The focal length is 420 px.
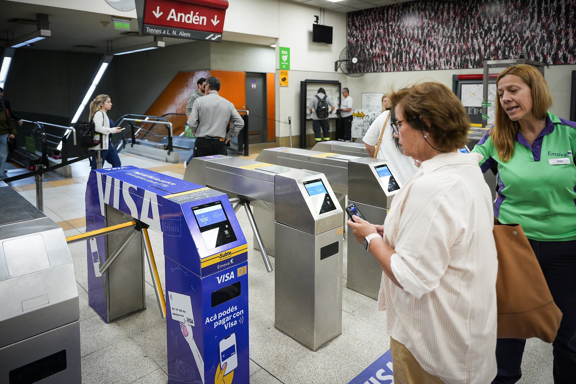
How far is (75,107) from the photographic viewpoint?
45.1 ft

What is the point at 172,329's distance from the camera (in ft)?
5.82

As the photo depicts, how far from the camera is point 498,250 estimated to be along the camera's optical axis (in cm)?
119

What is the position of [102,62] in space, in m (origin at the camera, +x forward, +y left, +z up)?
(11.29, 5.02, 3.49)

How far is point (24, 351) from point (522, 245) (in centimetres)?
142

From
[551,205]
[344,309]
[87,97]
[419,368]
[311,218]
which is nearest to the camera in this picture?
[419,368]

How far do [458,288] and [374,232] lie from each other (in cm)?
25

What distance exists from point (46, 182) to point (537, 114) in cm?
646

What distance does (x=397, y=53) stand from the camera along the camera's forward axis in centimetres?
910

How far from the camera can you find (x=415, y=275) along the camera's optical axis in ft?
3.11

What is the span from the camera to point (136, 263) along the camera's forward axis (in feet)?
8.03

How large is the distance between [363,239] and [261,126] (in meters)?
9.57

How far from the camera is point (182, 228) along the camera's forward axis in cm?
162

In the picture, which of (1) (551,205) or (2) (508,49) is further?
(2) (508,49)

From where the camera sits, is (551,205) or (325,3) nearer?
(551,205)

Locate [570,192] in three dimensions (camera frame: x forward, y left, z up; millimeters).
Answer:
(1476, -998, -1)

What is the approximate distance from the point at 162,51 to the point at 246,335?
436 inches

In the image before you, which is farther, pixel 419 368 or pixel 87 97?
pixel 87 97

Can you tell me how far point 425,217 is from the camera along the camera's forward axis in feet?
3.09

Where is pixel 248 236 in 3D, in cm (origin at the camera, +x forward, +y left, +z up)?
(396, 38, -42)

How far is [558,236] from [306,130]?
793 centimetres

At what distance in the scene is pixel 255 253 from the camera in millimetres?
3531

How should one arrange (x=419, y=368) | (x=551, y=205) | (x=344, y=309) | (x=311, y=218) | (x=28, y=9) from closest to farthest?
(x=419, y=368)
(x=551, y=205)
(x=311, y=218)
(x=344, y=309)
(x=28, y=9)
